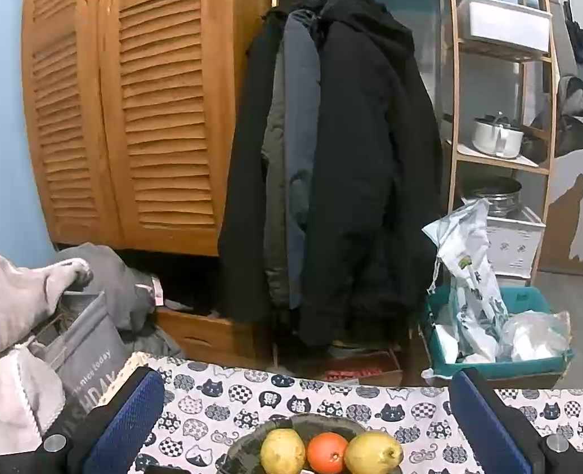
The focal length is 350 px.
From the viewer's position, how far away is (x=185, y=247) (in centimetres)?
88.3

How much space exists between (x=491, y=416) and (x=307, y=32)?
0.736 metres

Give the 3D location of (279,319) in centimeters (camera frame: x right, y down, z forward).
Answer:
(-3.0, 19.6, 81.1)

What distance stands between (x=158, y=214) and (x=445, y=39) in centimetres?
98.2

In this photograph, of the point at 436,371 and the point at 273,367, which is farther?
the point at 273,367

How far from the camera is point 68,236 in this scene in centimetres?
99.3

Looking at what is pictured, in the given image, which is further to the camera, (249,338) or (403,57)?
(249,338)

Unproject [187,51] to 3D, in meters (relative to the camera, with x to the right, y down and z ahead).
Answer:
(-0.236, -0.422, 0.676)

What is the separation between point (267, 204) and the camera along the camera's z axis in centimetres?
69.3

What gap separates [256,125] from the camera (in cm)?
68.4

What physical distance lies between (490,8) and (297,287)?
81.1 cm

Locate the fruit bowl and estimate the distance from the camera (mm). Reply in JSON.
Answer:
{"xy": [240, 457], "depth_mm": 438}

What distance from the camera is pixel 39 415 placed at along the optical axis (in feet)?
1.236

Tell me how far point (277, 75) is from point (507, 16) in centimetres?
57.3

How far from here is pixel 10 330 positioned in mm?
472

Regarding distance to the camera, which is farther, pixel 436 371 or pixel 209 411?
pixel 436 371

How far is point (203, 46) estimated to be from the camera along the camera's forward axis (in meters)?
0.661

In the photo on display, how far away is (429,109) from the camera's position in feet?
2.960
